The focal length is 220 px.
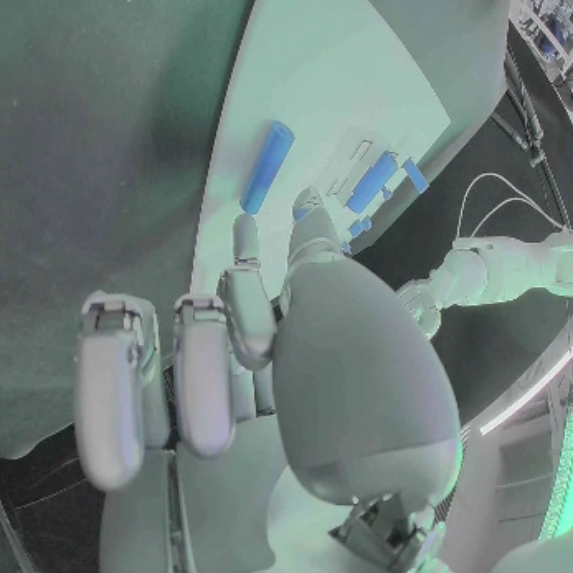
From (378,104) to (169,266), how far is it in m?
0.19

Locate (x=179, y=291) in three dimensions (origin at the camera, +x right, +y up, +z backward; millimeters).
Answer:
(-102, -4, -198)

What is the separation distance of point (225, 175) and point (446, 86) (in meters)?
0.26

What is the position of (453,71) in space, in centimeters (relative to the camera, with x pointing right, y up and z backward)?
(17.9, 18.5, -15.4)

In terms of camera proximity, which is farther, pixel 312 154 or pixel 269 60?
pixel 312 154

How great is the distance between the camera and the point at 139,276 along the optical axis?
0.14 meters

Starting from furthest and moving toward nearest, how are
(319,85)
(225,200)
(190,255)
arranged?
1. (190,255)
2. (225,200)
3. (319,85)

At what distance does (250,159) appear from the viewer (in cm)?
12.1

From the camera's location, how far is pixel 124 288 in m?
0.14

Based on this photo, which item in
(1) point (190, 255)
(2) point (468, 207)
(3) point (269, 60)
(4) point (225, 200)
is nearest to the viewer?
(3) point (269, 60)

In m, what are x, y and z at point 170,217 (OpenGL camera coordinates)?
(-0.069, 0.033, -0.121)

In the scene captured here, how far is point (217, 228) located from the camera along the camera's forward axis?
0.15 metres

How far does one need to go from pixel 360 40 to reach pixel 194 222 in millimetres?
135

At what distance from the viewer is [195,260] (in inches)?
6.50

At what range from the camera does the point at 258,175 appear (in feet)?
0.39

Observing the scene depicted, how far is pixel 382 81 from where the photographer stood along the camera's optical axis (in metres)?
0.12

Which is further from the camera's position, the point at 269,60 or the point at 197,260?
the point at 197,260

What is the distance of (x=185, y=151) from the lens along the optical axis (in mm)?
93

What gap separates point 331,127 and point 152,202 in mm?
121

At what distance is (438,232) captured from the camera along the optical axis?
0.67 m

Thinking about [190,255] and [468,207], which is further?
[468,207]

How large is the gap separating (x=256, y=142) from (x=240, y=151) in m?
0.01
